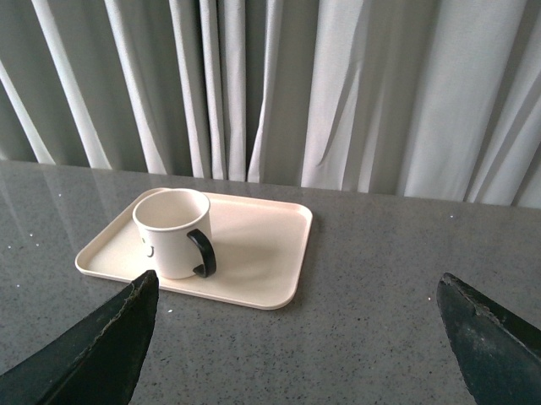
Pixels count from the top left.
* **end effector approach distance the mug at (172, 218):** 0.309 m.
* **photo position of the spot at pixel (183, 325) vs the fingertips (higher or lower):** Lower.
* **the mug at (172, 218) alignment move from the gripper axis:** Left 0.142 m; down 0.173 m.
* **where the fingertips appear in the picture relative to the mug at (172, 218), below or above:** Below.
